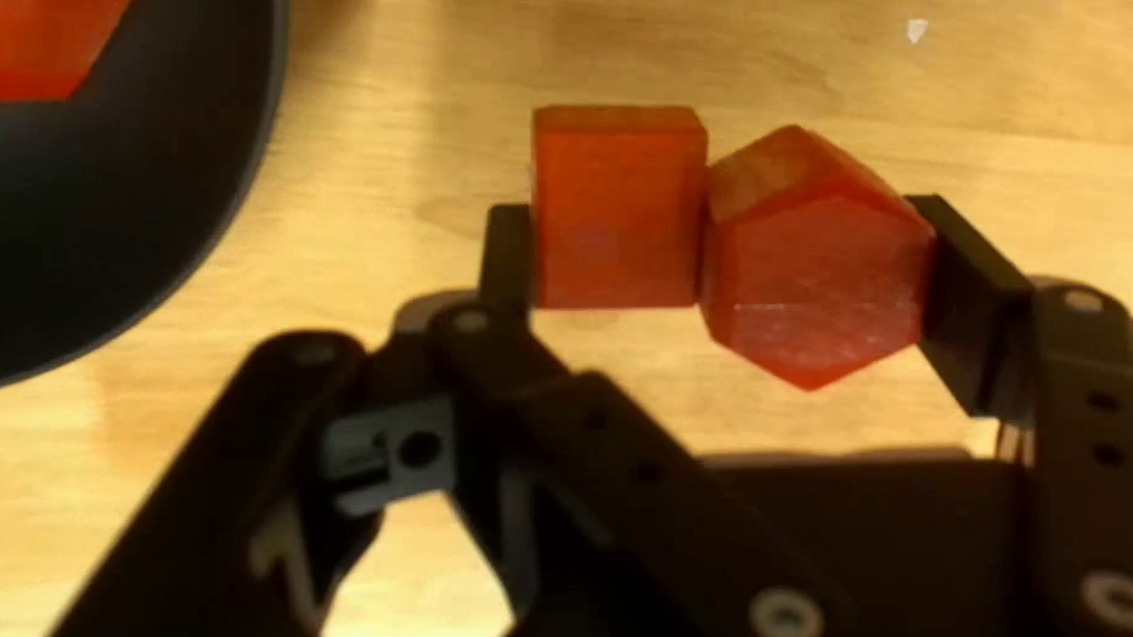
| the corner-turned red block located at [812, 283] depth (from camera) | 0.143 m |
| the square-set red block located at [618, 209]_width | 0.028 m |
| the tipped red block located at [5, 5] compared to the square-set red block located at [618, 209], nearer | The square-set red block |
